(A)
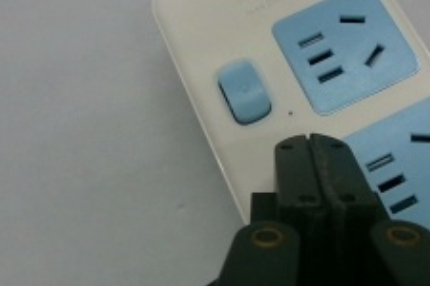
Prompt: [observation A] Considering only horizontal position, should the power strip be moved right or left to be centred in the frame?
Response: left

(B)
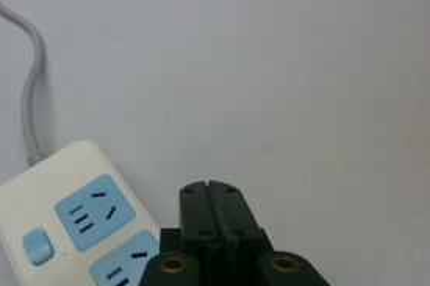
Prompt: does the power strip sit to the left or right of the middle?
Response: left

